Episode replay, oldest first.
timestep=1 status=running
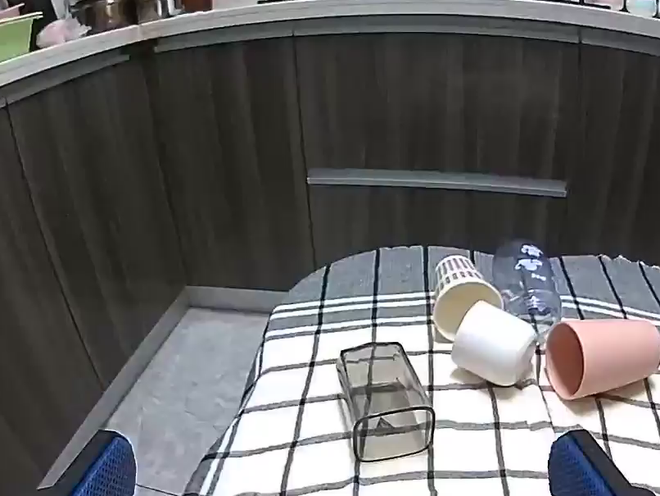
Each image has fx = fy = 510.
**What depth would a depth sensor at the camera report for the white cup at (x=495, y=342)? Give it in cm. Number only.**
43.1

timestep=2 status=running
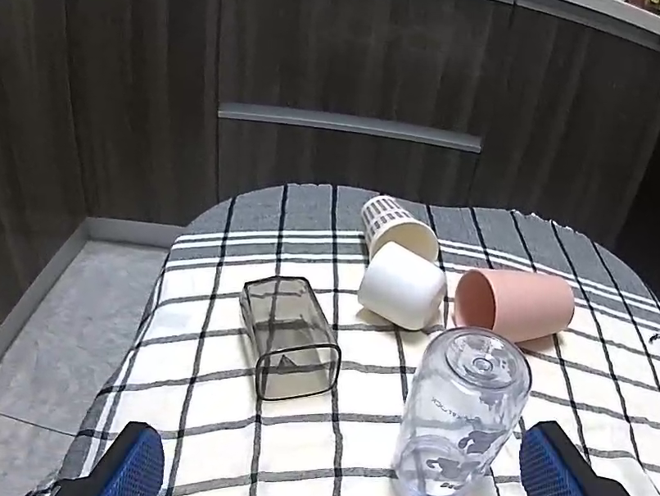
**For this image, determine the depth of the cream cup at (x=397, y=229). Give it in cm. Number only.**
48.4

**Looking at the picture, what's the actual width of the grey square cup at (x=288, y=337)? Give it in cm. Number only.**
6.4

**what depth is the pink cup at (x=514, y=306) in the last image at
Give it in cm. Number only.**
42.2

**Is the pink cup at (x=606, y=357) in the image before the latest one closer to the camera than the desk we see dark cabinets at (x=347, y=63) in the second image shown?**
yep

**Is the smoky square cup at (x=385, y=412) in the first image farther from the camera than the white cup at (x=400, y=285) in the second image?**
nope

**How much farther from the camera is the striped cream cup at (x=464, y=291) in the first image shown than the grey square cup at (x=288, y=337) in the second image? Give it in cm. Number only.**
12.1

